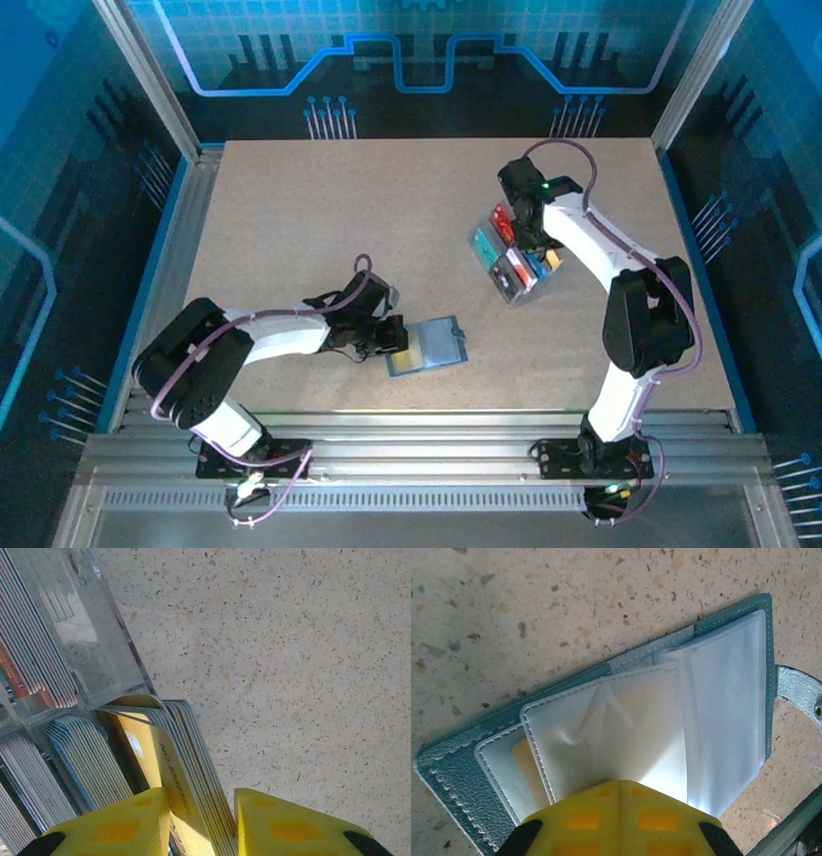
The displacement from the fingertips to the credit cards at pixel (174, 766) in the end-effector frame is 8 mm left, 18 mm up and 3 mm back.
Only counting the approach direction, the tray at pixel (87, 614) is forward of the fingertip plane by 114 mm.
Measured sideways from the fingers, the position of the tray at pixel (87, 614) is 71 mm left.
